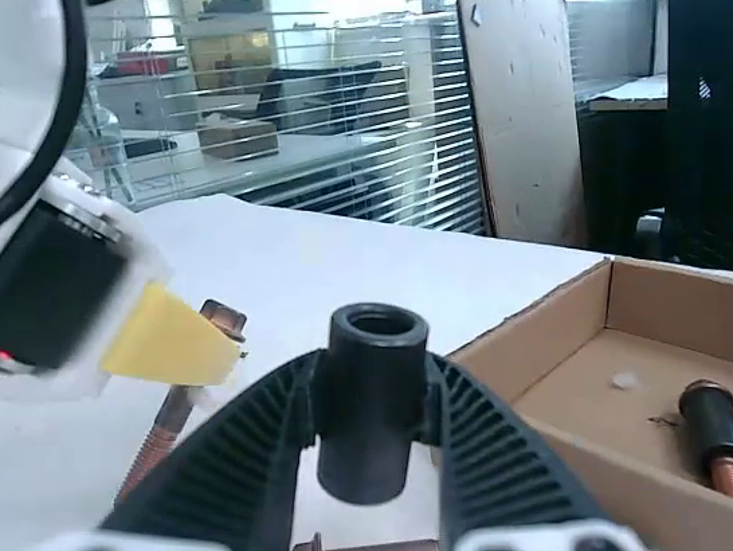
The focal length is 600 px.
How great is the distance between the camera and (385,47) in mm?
1565

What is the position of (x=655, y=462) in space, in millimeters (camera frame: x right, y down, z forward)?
(118, 76, 243)

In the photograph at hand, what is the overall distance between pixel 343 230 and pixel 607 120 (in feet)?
5.217

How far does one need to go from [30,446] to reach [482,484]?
301 mm

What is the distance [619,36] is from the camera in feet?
6.806

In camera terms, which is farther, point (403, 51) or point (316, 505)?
point (403, 51)

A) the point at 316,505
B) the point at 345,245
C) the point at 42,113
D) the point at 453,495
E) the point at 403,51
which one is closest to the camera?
the point at 453,495

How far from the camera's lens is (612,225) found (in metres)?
2.016

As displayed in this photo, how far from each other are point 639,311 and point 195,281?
14.28 inches

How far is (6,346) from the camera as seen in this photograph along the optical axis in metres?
0.150

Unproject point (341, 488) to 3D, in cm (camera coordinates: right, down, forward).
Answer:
(-0.5, 4.4, 12.5)

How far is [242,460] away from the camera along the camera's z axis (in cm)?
9.6

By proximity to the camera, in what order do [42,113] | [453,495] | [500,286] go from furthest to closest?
[500,286] → [42,113] → [453,495]

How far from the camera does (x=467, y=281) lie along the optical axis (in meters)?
0.463

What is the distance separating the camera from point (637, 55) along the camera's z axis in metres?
2.162

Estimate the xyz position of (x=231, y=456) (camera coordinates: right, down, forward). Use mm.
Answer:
(-21, 28, 97)

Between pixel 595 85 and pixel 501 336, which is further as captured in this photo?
pixel 595 85

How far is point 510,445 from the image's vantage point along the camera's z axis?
9.7cm

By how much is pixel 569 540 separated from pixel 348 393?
51 mm

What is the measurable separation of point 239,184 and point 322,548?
3.727ft

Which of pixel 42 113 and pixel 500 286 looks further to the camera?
pixel 500 286

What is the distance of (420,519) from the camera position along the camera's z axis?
0.232 meters

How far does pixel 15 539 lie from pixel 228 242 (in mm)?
409
